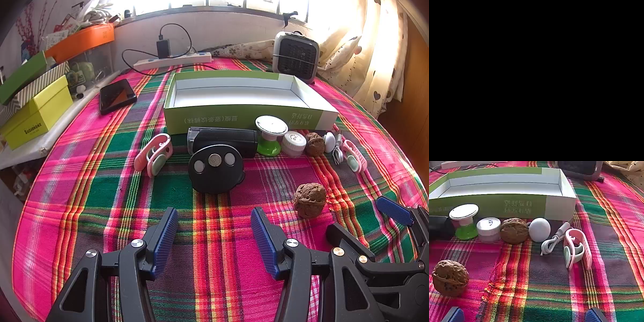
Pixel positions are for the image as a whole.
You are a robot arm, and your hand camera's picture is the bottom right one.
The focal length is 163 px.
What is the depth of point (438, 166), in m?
0.52
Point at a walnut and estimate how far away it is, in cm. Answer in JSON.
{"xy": [514, 231], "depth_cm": 15.9}
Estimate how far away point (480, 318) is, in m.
0.12
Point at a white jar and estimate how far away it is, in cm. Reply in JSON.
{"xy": [488, 229], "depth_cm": 16.1}
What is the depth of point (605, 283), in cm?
13.7
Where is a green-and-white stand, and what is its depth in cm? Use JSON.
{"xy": [464, 222], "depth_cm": 16.6}
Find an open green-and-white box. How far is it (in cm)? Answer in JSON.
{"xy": [498, 204], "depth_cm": 19.1}
